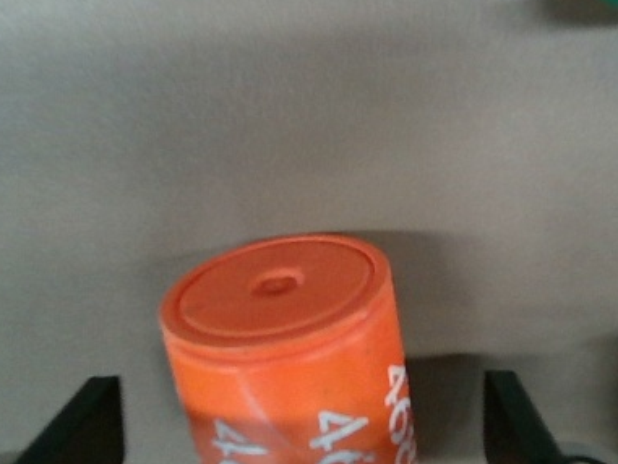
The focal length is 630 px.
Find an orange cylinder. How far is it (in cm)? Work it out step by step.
Location: (300, 396)
Endpoints: (186, 409), (407, 377)
Size in the image = sqrt((407 - 186)**2 + (409 - 377)**2) = 223 px
Real size ~ 4.1 cm
Distance from the camera = focal length * real size / size in the image = 630 * 4.1 / 223 = 11.6 cm
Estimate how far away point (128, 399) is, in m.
0.16
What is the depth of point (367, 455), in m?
0.11
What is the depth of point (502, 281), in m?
0.14
